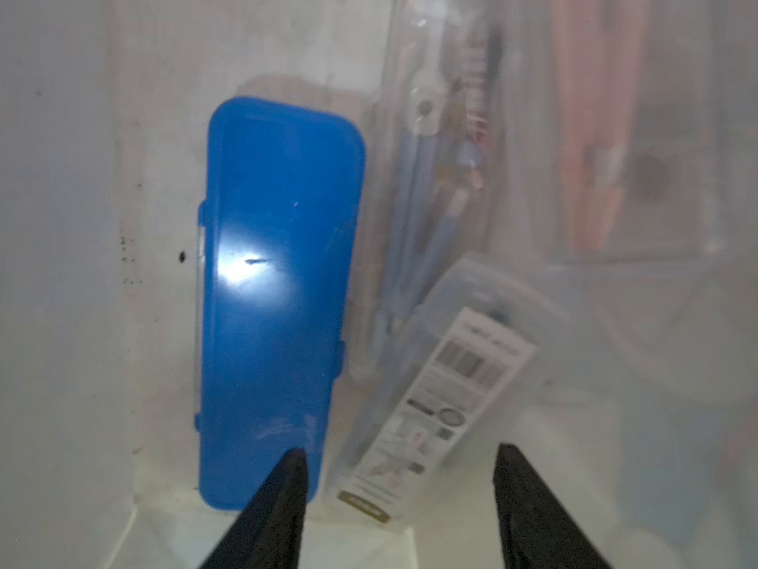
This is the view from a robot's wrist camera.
end effector to the blue case @ (270, 303) axial (metres) = 0.05
the blue case @ (270, 303) L-R distance from jaws (metres) = 0.04 left
Cam view up-or-down from the gripper's centerline for the blue case @ (270, 303) = up
